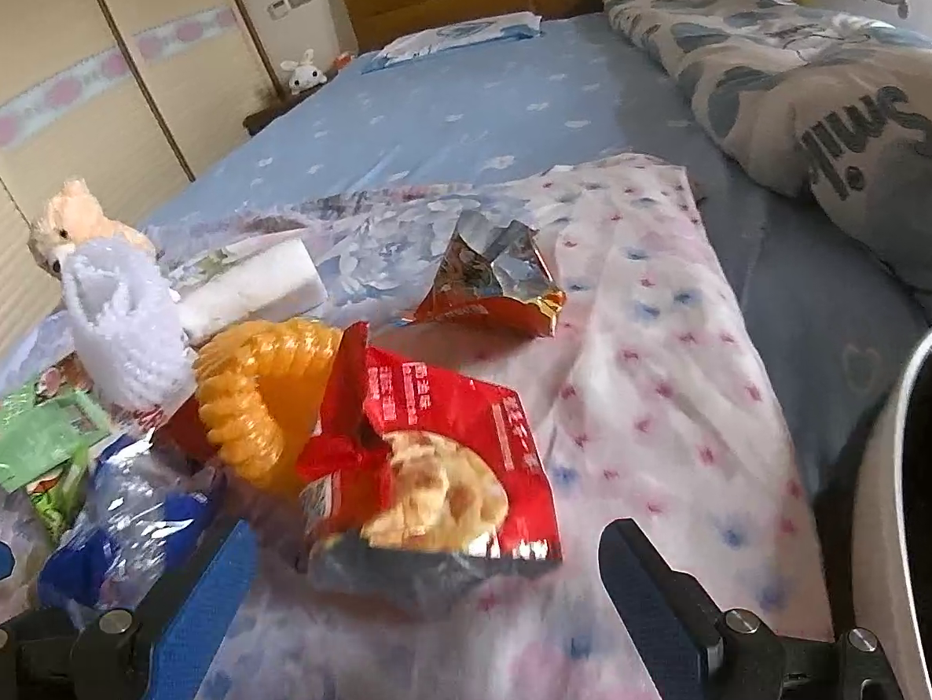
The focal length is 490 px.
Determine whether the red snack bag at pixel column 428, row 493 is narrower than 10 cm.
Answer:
yes
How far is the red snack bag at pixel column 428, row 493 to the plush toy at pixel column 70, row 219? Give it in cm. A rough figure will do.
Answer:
Approximately 62 cm.
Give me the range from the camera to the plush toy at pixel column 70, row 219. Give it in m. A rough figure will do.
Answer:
0.47 m or so.
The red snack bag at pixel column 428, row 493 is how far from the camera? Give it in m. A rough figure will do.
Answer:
0.12 m.
